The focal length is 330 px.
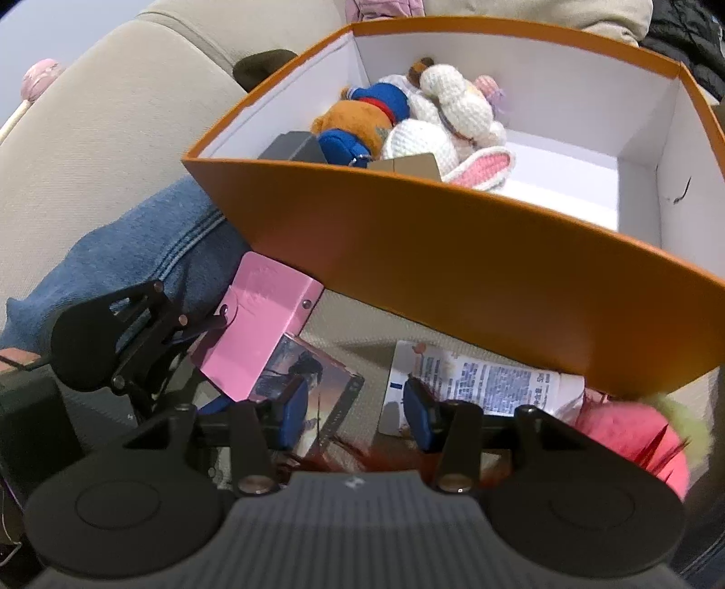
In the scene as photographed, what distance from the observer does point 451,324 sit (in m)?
0.185

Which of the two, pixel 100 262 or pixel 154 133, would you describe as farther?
pixel 154 133

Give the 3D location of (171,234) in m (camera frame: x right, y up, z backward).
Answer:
(-0.138, 0.053, -0.224)

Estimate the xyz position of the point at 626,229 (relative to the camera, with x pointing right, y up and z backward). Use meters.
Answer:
(0.202, 0.056, -0.191)

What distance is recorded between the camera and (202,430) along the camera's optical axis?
81mm

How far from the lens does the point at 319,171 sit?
12.4cm

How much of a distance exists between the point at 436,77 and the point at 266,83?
12.7 cm

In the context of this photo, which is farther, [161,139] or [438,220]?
[161,139]

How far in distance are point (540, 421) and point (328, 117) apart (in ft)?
0.868

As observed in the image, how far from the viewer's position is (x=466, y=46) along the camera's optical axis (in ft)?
0.699

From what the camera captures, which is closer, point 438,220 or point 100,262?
point 438,220

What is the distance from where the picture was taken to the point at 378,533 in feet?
0.140

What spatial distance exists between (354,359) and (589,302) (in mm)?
153

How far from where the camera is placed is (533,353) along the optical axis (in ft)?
0.522

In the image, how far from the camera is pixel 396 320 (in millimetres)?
223

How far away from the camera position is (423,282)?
6.30 inches

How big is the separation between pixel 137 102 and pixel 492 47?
1.209 ft
